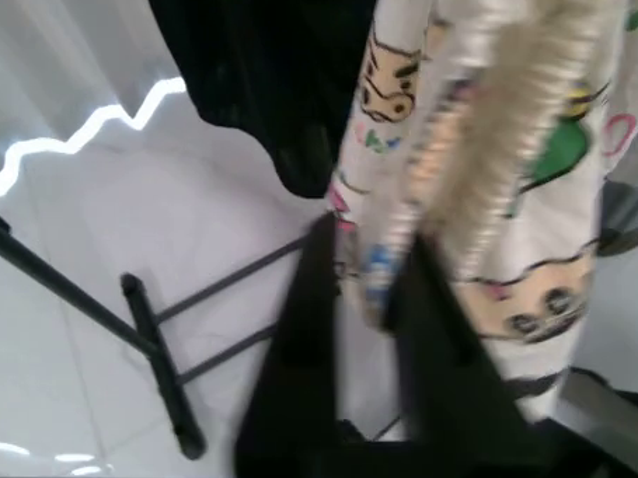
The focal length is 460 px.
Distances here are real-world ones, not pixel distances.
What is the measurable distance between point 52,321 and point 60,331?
0.033 meters

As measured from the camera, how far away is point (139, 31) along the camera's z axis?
112.0 centimetres

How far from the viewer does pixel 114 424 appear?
82.3cm

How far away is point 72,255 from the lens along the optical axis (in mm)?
1017

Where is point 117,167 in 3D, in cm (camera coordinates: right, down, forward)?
(-50.5, -17.8, 113.5)

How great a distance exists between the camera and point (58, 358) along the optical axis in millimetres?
898

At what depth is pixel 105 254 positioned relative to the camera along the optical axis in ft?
3.320

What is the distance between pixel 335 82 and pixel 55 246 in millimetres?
848

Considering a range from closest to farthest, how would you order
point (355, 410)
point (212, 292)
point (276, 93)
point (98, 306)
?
point (276, 93) → point (98, 306) → point (355, 410) → point (212, 292)

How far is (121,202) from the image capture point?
42.57 inches

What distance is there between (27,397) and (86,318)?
0.569ft

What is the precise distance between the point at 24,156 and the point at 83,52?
1.057ft

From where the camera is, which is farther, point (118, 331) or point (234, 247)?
point (234, 247)

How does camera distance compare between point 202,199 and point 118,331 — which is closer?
point 118,331

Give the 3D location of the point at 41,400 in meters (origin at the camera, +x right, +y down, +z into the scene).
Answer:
(-0.526, 0.306, 0.856)

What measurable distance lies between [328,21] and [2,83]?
0.971 m

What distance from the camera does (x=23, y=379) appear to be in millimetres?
880

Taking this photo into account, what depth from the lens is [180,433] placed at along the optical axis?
2.559ft

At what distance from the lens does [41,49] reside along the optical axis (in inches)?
40.29

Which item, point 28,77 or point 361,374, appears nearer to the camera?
point 361,374

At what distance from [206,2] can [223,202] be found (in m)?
0.605

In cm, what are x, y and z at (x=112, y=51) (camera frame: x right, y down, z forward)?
(-50.3, -45.8, 110.2)

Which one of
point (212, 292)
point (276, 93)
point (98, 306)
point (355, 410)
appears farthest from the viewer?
point (212, 292)
